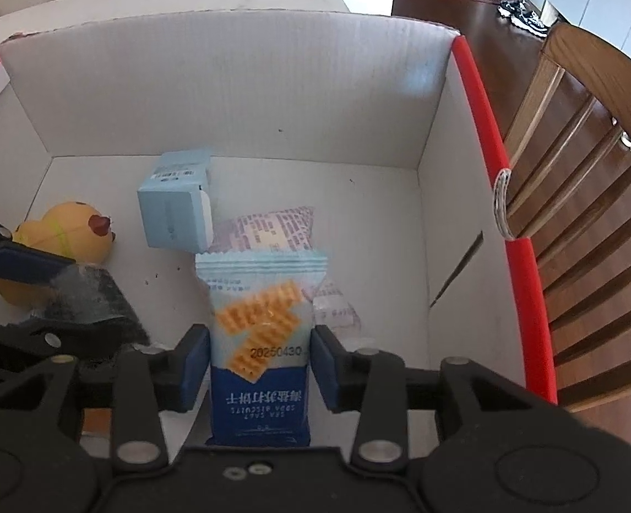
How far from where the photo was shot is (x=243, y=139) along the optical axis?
10.03 inches

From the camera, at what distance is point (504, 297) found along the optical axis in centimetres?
12.9

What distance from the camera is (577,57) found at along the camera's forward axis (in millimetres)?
409

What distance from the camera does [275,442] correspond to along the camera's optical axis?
0.13 metres

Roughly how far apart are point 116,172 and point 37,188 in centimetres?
6.5

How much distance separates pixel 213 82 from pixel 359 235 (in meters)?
0.12

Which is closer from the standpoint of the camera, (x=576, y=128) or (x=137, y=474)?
(x=137, y=474)

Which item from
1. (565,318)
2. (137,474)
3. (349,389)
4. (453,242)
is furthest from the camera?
(565,318)

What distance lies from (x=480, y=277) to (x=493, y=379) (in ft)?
0.24

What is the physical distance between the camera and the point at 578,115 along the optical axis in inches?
18.13

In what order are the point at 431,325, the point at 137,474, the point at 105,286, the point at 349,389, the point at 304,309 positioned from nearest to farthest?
the point at 137,474, the point at 349,389, the point at 304,309, the point at 105,286, the point at 431,325

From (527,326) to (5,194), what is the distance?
291 mm

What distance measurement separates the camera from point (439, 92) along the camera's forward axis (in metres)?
0.21

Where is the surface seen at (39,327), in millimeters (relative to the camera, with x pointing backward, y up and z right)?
(-122, -27, -98)

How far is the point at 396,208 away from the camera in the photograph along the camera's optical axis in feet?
0.84

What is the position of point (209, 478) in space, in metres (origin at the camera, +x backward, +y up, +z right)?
(-0.052, -0.032, -0.014)

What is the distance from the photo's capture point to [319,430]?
0.616ft

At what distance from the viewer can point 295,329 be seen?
139 mm

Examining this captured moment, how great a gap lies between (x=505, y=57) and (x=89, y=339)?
2.09m

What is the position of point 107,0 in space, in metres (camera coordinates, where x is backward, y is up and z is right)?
(-0.399, 0.326, -0.254)

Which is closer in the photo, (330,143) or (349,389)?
(349,389)

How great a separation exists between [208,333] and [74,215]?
0.12m

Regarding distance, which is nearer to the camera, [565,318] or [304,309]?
[304,309]
